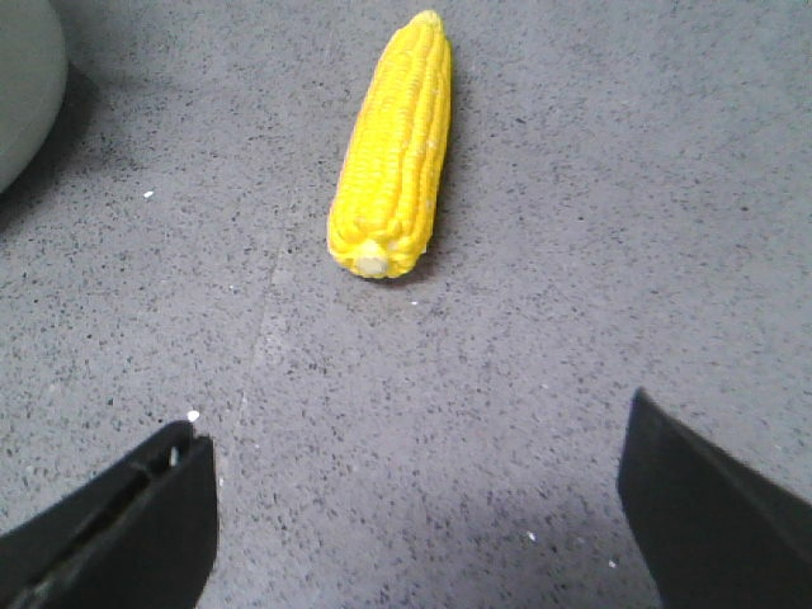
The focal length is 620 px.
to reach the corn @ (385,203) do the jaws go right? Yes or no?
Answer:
no
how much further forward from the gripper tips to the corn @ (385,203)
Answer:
173 millimetres
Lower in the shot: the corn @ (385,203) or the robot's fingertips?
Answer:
the robot's fingertips
